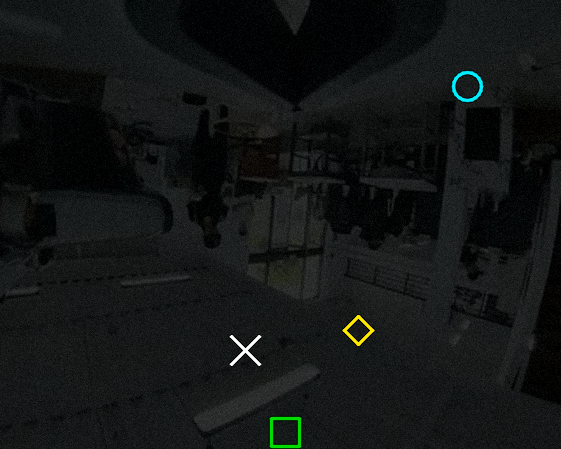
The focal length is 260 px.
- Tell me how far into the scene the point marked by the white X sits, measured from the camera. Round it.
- 9 ft
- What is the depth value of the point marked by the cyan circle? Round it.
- 5 ft
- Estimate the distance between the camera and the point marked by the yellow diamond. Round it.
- 10 ft
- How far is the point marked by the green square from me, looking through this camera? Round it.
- 6 ft
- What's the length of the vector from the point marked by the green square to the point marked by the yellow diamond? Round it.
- 5 ft
